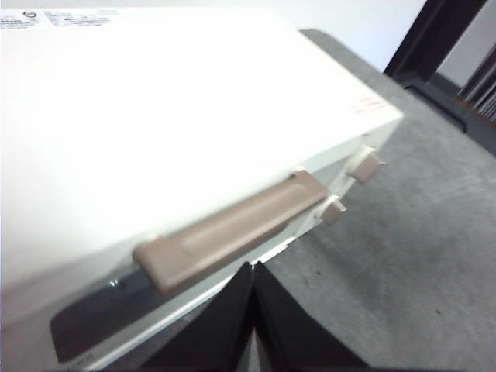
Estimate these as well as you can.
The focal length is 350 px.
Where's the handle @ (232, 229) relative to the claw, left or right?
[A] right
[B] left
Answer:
[B] left
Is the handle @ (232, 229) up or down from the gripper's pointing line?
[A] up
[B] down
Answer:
[B] down
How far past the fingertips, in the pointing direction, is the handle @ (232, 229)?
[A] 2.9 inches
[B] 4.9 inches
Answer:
[A] 2.9 inches
